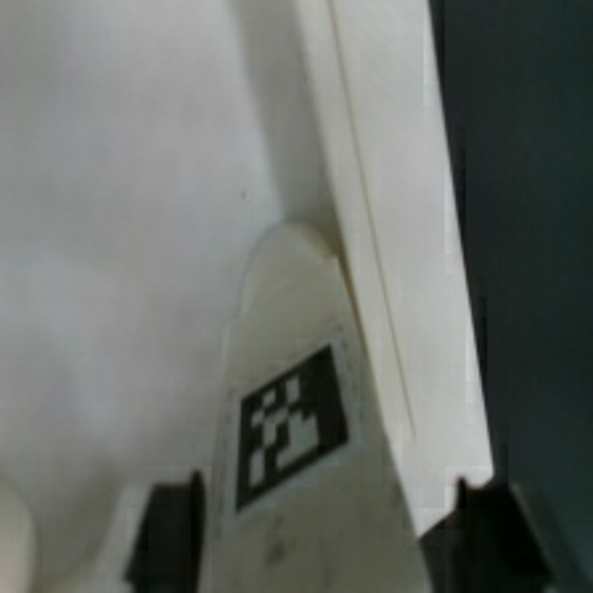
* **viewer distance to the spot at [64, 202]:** 12.6 centimeters
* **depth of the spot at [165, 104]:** 12.2 centimeters
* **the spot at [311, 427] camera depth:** 7.6 centimeters
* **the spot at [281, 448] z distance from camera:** 7.5 centimeters
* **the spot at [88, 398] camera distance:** 14.0 centimeters
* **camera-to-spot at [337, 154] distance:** 10.4 centimeters
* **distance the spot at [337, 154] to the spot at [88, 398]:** 9.6 centimeters
